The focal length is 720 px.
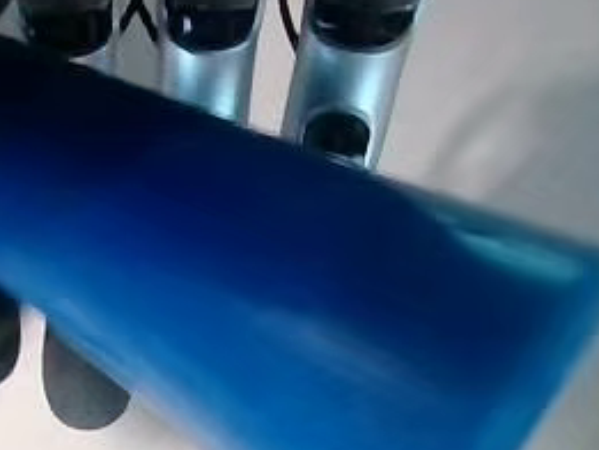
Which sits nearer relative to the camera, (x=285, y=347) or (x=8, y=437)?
(x=285, y=347)

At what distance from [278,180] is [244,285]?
1.6cm

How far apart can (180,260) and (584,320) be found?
4.2cm

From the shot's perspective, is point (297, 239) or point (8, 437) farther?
point (8, 437)

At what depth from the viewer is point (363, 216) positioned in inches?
3.46

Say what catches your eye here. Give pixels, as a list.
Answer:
- blue handle (324, 370)

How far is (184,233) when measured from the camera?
8.7 centimetres

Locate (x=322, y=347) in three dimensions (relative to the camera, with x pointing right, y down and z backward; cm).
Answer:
(0.2, 1.3, -7.8)

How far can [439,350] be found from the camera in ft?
0.25

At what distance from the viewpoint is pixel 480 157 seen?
17.73 inches

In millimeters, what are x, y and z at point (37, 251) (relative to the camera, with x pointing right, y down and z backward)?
(-34, 3, -93)

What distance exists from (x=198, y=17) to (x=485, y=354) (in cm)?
8.8

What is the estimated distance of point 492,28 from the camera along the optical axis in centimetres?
47.8

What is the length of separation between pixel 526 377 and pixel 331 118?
0.253 ft

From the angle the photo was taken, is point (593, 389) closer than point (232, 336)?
No

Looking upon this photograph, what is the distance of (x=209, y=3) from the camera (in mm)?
135

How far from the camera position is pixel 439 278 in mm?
82

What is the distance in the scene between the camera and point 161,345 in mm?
84
